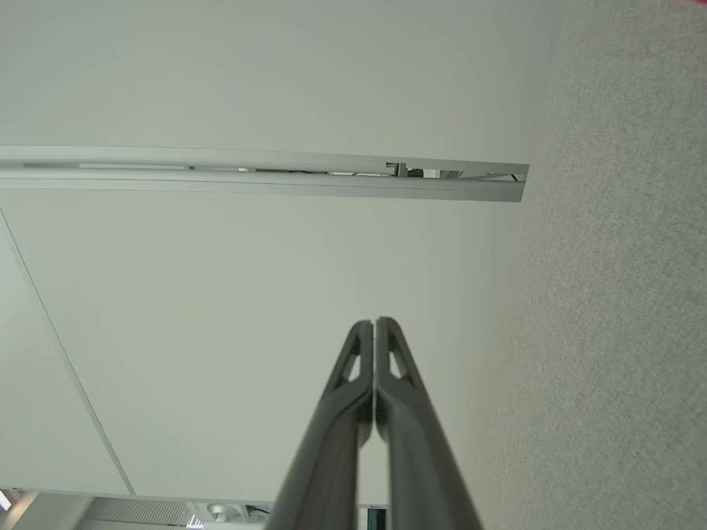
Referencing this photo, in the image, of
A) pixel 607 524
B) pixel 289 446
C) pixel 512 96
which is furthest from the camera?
pixel 289 446

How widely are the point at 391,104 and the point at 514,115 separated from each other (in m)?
0.21

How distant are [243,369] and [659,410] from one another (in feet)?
2.76

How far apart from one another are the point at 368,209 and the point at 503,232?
0.841 ft

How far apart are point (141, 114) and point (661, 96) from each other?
74.1 centimetres

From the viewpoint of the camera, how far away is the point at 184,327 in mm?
850

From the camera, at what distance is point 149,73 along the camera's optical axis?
2.158 ft

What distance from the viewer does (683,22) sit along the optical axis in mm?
174

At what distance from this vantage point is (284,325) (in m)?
0.83

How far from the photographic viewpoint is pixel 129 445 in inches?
39.49

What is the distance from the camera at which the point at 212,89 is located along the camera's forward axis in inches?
26.00

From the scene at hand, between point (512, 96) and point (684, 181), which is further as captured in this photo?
point (512, 96)

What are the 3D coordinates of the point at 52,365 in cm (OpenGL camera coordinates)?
(-71.7, -24.0, -90.8)

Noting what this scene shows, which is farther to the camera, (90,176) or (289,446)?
(289,446)

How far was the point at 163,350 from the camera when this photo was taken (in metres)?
0.88

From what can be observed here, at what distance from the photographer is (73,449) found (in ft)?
3.35

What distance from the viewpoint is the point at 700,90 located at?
0.16 meters

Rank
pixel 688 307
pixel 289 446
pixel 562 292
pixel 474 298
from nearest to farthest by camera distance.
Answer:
pixel 688 307, pixel 562 292, pixel 474 298, pixel 289 446

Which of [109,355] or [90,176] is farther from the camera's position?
[109,355]

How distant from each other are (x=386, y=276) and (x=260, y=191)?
0.29 metres

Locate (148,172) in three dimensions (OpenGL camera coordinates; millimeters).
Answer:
(-371, 167, -721)

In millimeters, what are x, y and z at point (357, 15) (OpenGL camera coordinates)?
(6, 374, -599)

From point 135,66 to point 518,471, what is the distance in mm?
787
